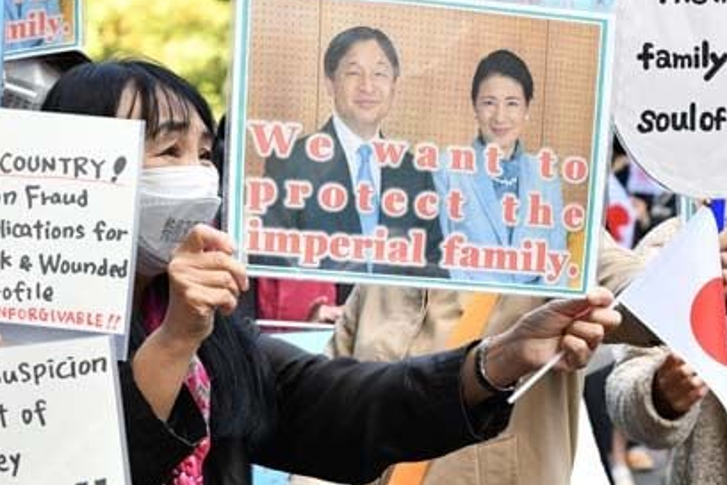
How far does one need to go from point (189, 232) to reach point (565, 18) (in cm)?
77

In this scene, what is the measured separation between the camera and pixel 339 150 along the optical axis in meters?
3.30

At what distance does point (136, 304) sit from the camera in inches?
127

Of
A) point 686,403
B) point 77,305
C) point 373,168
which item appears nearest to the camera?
point 77,305

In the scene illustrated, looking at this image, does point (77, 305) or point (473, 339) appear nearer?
point (77, 305)

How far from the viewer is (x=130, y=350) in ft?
10.3

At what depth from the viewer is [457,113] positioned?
3370mm

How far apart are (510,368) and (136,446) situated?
67 cm

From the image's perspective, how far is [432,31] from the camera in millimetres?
3346

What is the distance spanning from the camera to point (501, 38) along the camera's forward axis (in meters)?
3.37

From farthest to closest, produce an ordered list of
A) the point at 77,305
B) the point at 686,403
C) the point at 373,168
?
1. the point at 686,403
2. the point at 373,168
3. the point at 77,305

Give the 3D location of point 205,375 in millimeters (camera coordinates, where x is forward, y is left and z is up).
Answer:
(3214, 238, -200)

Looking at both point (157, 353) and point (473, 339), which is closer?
point (157, 353)

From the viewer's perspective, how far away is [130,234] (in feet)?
9.20

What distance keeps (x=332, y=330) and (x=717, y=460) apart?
0.85m

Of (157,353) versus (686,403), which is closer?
(157,353)

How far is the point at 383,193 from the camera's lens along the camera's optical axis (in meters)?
3.33

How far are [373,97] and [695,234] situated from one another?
635mm

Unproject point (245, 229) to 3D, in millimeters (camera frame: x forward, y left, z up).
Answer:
(3201, 178, 20)

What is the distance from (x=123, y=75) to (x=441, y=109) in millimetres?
518

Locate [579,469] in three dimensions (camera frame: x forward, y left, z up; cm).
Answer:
(524, -53, -56)

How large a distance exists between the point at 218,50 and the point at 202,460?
19.5 meters

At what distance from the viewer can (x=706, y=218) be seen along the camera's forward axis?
11.8 ft
